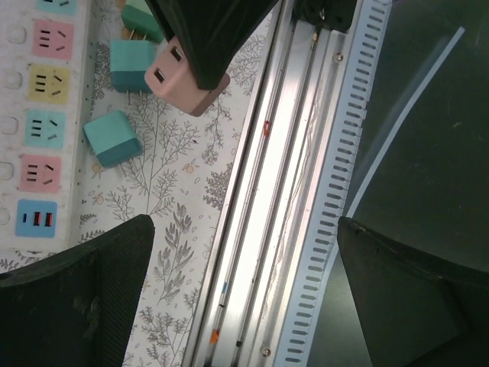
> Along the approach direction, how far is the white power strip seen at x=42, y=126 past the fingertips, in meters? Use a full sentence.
The fingertips would draw even with the white power strip seen at x=42, y=126 after a forward move of 0.135 meters.
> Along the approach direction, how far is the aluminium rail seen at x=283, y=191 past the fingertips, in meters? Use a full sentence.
The fingertips would draw even with the aluminium rail seen at x=283, y=191 after a forward move of 0.135 meters.
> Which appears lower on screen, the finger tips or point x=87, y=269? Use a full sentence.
Point x=87, y=269 is lower in the image.
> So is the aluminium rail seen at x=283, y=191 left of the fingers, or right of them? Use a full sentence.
In this image, the aluminium rail seen at x=283, y=191 sits on the gripper's right.
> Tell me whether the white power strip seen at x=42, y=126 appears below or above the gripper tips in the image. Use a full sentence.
In the image, the white power strip seen at x=42, y=126 is above the gripper tips.
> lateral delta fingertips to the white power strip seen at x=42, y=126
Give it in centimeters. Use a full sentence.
The lateral shift required before the jaws line up with the white power strip seen at x=42, y=126 is 18.9 centimeters left.
